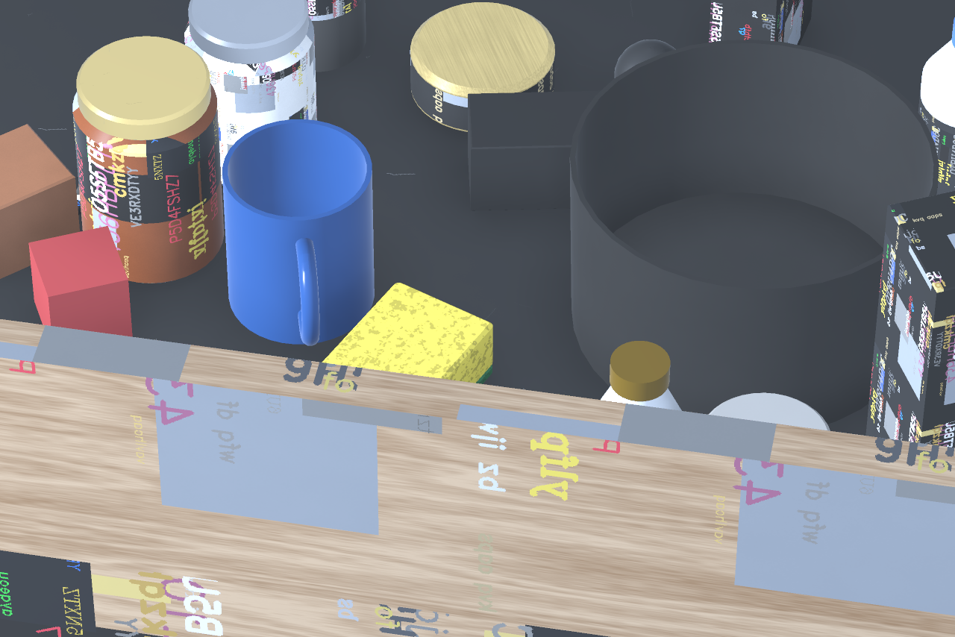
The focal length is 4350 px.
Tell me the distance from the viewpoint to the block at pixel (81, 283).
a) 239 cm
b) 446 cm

a)

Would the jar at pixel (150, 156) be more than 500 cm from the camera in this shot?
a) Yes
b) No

b)

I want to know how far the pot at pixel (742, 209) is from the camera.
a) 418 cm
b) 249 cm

b)

